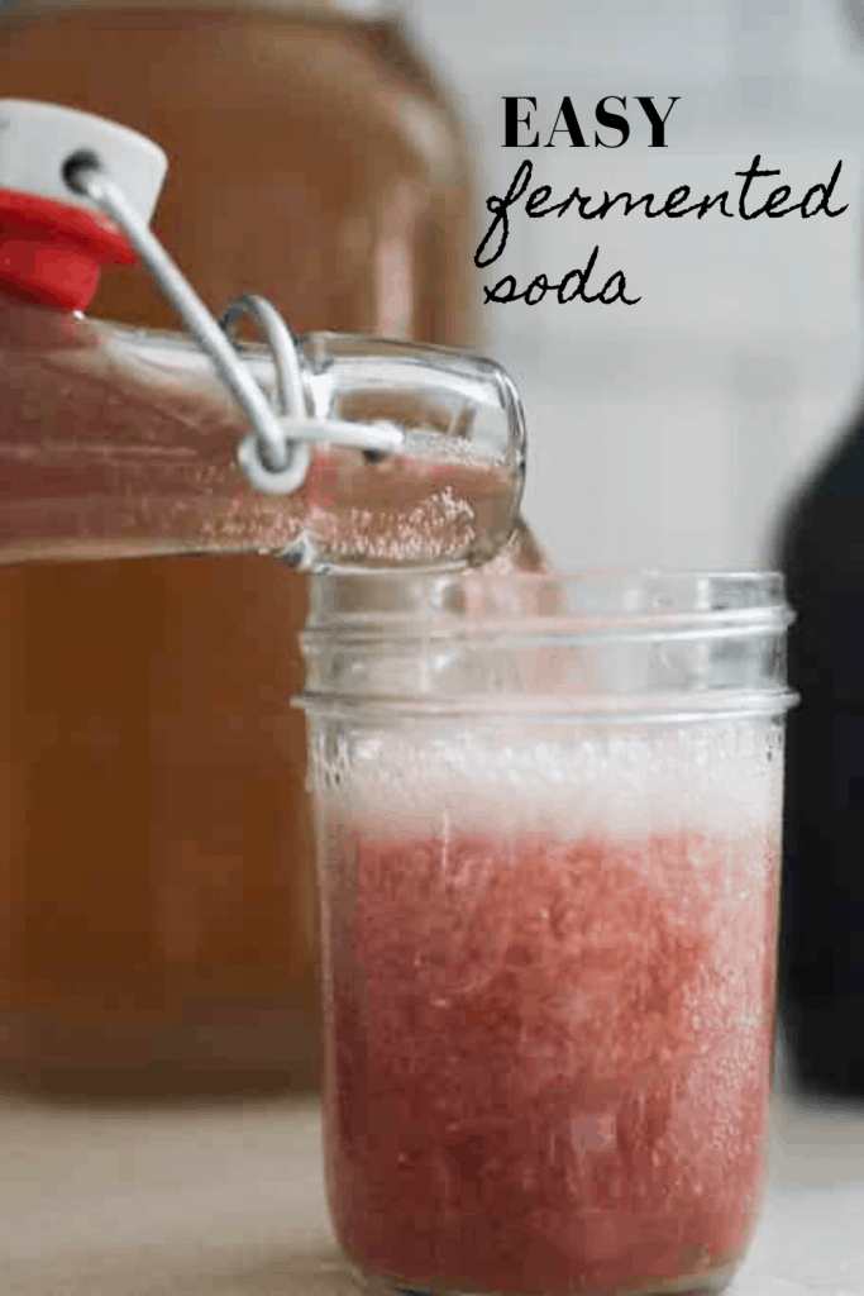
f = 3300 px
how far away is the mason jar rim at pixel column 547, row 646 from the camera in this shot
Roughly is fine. 47 centimeters.
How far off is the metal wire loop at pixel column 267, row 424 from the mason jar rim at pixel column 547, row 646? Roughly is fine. 6 centimeters.
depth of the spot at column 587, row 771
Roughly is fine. 47 centimeters.
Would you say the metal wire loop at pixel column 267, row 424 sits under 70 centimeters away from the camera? Yes.
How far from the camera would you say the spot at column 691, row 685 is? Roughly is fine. 48 centimeters.
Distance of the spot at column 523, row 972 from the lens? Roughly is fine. 46 centimeters.
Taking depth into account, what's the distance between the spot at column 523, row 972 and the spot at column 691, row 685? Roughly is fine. 5 centimeters.
